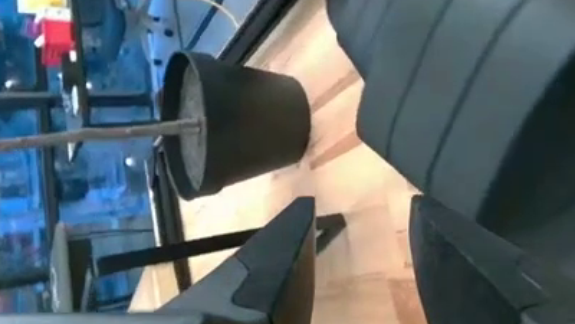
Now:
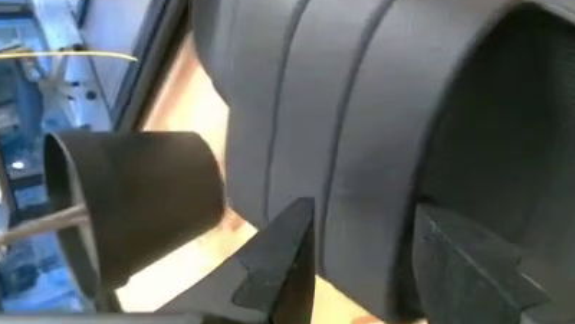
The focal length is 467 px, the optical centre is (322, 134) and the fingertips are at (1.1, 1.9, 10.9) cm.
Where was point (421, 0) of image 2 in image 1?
out of view
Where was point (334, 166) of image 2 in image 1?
[452, 125]
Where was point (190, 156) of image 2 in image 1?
[286, 96]
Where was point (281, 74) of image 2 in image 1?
[426, 42]
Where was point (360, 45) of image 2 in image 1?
[497, 27]
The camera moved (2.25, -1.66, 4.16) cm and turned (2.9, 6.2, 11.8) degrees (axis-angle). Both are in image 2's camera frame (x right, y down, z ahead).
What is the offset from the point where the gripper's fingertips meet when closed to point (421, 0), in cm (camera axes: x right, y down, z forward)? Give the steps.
Same point in image 1: out of view, so can't triangulate
Depth ≈ 10.3 cm
Right of the camera = (x - centre x) · depth / focal length = (421 - 322) · 10.3 / 467 = 2.2 cm
Down from the camera = (y - centre y) · depth / focal length = (0 - 134) · 10.3 / 467 = -3.0 cm
From the fingertips = (right, down, depth) - fingertips = (2.2, -3.0, 10.3) - (1.1, 1.9, 10.9) = (1.1, -4.9, -0.6) cm
Between the fingers? no
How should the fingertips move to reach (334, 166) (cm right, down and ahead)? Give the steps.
Same point in image 1: (452, 125)
Lens distortion: small
With the camera's turn undone = (452, 125) rotated by (-2.9, -6.2, -11.8) degrees = (397, 128)
Shift in x = 397 - 334 = 63 px
Pixels from centre = 397 - 322 = 75 px
Depth = (focal length · move right - pixels from centre · move ahead) / shift = (467 · 2.25 - 75 · 4.16) / 63 = (1050.75 - 312) / 63 = 738.75 / 63 = 11.7 cm
Right of the camera = (x - centre x) · depth / focal length = (334 - 322) · 11.7 / 467 = 0.3 cm
Down from the camera = (y - centre y) · depth / focal length = (166 - 134) · 11.7 / 467 = 0.8 cm
From the fingertips = (right, down, depth) - fingertips = (0.3, 0.8, 11.7) - (1.1, 1.9, 10.9) = (-0.8, -1.1, 0.8) cm
Between the fingers? maybe
